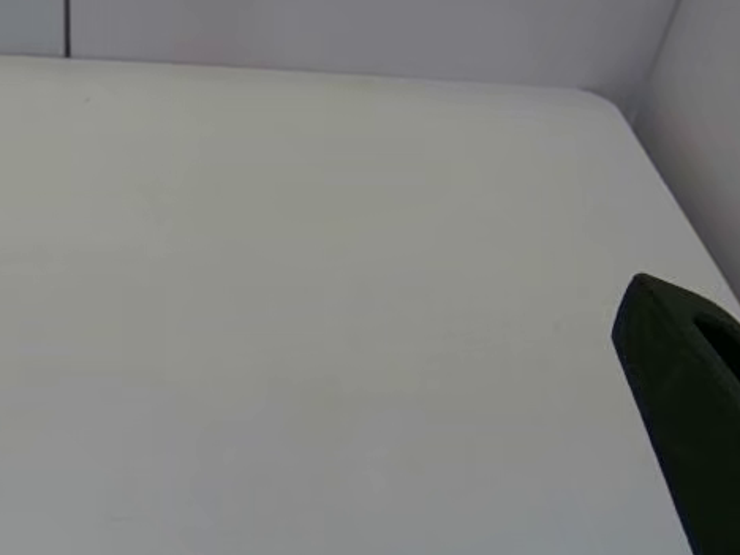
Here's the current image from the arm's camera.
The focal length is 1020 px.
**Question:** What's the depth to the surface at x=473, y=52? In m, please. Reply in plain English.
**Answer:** Its depth is about 0.731 m.

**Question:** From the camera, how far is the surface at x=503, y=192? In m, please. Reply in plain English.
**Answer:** Close to 0.632 m.

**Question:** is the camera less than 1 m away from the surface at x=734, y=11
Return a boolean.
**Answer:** True

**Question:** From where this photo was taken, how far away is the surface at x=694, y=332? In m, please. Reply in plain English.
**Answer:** About 0.118 m from the camera.

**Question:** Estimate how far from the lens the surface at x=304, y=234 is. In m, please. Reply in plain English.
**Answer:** The surface at x=304, y=234 sits about 0.562 m away.

